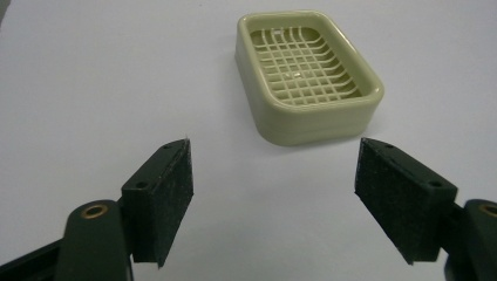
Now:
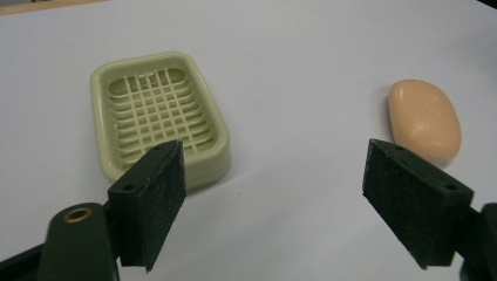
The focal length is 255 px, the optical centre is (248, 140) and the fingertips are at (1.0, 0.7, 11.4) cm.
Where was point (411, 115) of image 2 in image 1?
out of view
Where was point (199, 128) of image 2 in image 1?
[342, 82]
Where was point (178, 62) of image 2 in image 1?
[314, 21]
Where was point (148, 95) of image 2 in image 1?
[284, 48]
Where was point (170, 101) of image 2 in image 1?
[307, 56]
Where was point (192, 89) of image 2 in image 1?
[330, 47]
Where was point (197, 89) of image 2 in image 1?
[339, 45]
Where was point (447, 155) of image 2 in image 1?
out of view
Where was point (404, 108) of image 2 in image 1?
out of view
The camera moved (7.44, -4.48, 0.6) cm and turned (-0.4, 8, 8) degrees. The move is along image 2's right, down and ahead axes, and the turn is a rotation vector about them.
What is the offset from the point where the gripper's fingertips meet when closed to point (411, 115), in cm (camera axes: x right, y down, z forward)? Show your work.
In image 1: out of view, so can't triangulate
Estimated depth ≈ 21.6 cm
Right of the camera = (x - centre x) * depth / focal length = (411 - 248) * 21.6 / 255 = 13.8 cm
Down from the camera = (y - centre y) * depth / focal length = (115 - 140) * 21.6 / 255 = -2.1 cm
From the fingertips = (right, down, depth) - fingertips = (13.8, -2.1, 21.6) - (1.0, 0.7, 11.4) = (12.8, -2.8, 10.2) cm
Would the fingertips close on that exact spot? no
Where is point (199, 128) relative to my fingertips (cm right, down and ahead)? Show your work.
In image 1: (342, 82)
Lens distortion: small
With the camera's turn undone = (342, 82) rotated by (0.4, -8, -8) degrees = (295, 73)
Parallax in x = 295 - 199 = 96 px
Pixels from centre = 295 - 248 = 47 px
Depth = (focal length * move right - pixels from centre * move ahead) / parallax = (255 * 7.44 - 47 * 0.6) / 96 = (1897.2 - 28.2) / 96 = 1869 / 96 = 19.5 cm
Right of the camera = (x - centre x) * depth / focal length = (199 - 248) * 19.5 / 255 = -3.7 cm
Down from the camera = (y - centre y) * depth / focal length = (128 - 140) * 19.5 / 255 = -0.9 cm
From the fingertips = (right, down, depth) - fingertips = (-3.7, -0.9, 19.5) - (1.0, 0.7, 11.4) = (-4.7, -1.6, 8.1) cm
Would the fingertips close on that exact spot? no
